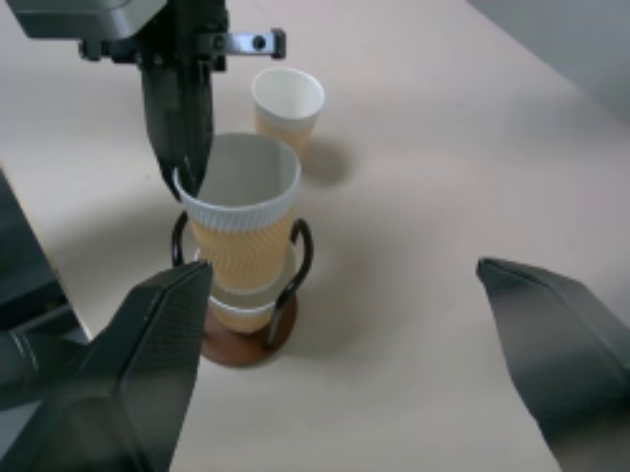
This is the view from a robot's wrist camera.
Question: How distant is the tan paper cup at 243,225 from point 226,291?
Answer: 0.069 m.

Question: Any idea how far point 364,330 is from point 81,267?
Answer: 0.271 m.

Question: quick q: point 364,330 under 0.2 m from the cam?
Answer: Nope.

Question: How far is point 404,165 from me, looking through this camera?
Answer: 0.504 m.

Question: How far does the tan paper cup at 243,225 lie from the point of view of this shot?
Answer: 0.206 m.

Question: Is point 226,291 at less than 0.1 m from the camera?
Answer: Nope.

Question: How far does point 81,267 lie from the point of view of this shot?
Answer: 0.357 m.

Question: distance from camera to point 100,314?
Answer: 0.339 m.

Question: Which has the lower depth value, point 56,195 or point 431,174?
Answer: Point 56,195.

